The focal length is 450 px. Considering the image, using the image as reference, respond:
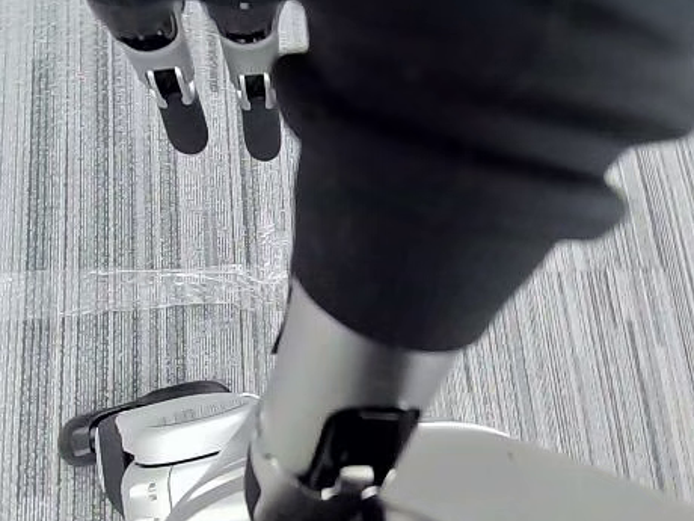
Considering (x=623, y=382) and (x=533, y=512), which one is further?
(x=623, y=382)

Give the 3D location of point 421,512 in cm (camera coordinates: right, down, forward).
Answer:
(1.6, 5.4, 10.4)

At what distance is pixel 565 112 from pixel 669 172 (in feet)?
3.70

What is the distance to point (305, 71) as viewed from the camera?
56 mm

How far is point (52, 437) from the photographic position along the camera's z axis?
1.673 ft

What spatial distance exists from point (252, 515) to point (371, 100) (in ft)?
0.30

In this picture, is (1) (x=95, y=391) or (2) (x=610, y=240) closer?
(1) (x=95, y=391)

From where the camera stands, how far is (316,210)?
6.2 cm

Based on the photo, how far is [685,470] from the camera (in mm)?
889

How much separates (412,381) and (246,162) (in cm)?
62.2

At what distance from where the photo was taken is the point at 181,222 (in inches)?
23.65

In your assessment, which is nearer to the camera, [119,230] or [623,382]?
[119,230]

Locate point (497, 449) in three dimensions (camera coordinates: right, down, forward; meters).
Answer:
(0.052, 0.065, 0.168)

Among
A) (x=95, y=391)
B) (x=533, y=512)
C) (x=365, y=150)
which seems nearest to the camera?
(x=365, y=150)

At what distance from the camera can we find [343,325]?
2.62 inches

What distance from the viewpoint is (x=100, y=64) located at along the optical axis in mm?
605

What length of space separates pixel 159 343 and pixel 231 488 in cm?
45.5

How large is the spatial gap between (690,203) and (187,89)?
3.711 ft

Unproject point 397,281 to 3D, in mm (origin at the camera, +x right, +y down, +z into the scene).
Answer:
(7, 3, 62)

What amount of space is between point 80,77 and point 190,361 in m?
0.41

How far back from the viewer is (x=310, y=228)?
0.209 ft

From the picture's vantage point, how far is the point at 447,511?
0.11 metres

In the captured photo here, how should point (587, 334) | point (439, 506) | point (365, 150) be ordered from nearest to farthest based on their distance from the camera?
1. point (365, 150)
2. point (439, 506)
3. point (587, 334)
